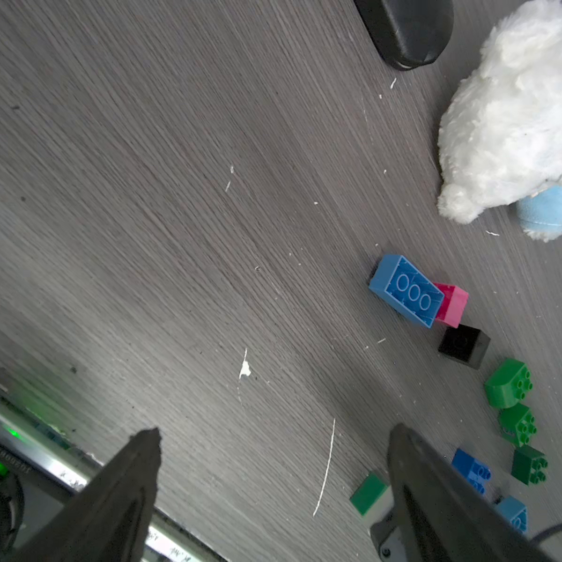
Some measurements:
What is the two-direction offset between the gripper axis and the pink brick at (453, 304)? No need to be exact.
The sideways and vertical offset from the gripper's axis to the pink brick at (453, 304) is 157 millimetres to the right and 58 millimetres down.
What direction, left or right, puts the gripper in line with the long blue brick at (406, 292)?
That's right.
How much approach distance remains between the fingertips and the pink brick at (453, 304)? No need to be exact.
Approx. 166 millimetres.
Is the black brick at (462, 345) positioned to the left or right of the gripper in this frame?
It's right for the black brick at (462, 345).
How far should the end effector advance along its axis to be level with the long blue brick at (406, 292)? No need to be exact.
161 millimetres in the pointing direction.
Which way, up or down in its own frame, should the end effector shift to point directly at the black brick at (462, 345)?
In the end effector's frame, the vertical direction toward the black brick at (462, 345) is down.
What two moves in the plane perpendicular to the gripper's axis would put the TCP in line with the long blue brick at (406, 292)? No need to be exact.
You'd move 112 millimetres to the right and 43 millimetres down.
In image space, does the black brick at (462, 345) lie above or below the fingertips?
In the shot, the black brick at (462, 345) is above the fingertips.
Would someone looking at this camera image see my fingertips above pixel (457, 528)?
Yes.
